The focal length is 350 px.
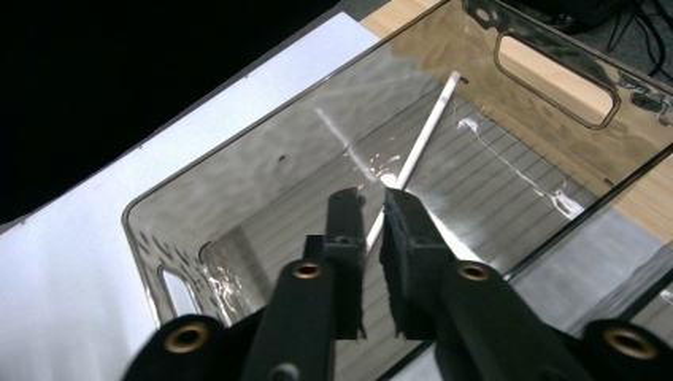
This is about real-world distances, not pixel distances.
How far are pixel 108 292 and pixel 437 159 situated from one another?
0.896 ft

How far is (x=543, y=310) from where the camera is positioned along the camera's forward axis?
195mm

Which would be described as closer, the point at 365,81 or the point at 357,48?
the point at 365,81

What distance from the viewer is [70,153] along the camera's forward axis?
1.045m

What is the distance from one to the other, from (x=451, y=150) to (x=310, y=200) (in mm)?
112

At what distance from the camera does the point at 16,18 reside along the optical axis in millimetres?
780

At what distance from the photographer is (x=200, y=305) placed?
211 mm

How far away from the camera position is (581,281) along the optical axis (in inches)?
7.75

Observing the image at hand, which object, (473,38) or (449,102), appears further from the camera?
(449,102)

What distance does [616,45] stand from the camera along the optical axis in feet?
3.372

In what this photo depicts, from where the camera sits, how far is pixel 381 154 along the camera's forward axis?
267 millimetres

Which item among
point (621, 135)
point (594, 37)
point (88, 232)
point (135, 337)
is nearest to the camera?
point (621, 135)

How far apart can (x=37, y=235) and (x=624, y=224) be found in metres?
0.458

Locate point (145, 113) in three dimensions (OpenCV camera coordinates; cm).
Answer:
(-60.9, -24.6, 109.6)

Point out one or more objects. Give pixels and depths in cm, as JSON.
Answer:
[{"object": "bin", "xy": [197, 197], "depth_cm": 22.6}, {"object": "chopstick", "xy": [429, 129], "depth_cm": 26.4}]

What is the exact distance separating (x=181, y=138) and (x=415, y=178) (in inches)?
8.70

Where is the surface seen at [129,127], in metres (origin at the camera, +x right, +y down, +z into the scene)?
(-0.661, -0.200, 1.098)

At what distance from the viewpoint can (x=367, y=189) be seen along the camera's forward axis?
0.256 metres
